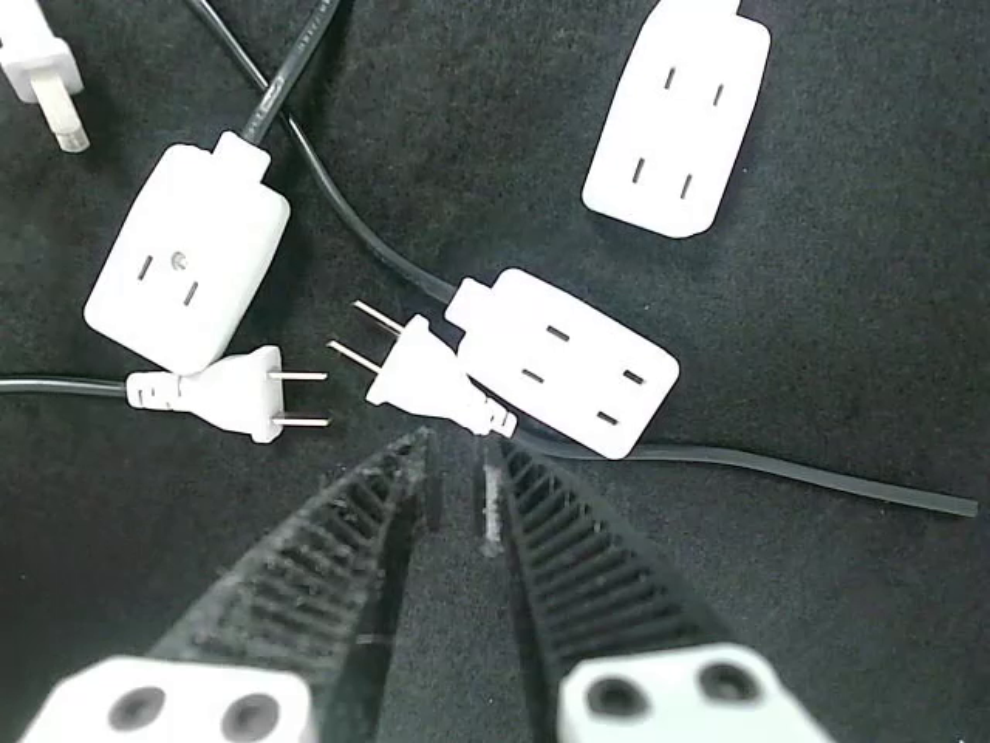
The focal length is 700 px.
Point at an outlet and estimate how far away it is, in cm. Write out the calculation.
Location: (689, 85)
Endpoints: (617, 89), (742, 133)
Span in pixels = sqrt((742 - 617)**2 + (133 - 89)**2) = 133 px
Physical span ~ 3.0 cm
Depth = focal length * physical span / span in pixels = 700 * 3.0 / 133 = 15.8 cm
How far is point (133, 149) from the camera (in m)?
0.178
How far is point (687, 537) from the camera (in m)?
0.193
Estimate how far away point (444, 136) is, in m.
0.178
